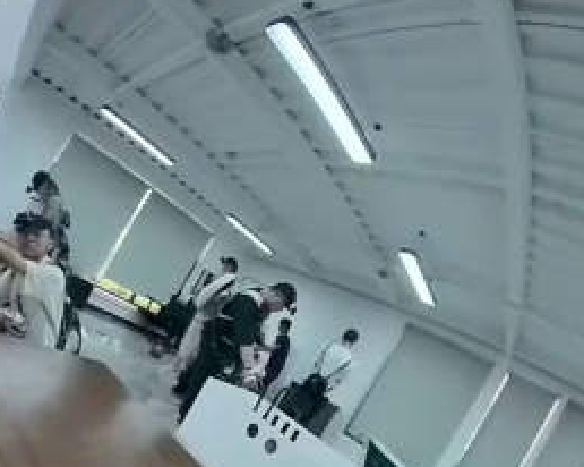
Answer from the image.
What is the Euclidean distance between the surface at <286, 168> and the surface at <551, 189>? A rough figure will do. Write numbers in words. nine feet
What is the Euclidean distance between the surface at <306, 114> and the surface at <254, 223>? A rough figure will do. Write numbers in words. eight feet
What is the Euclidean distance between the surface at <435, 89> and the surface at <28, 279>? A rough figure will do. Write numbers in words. eight feet
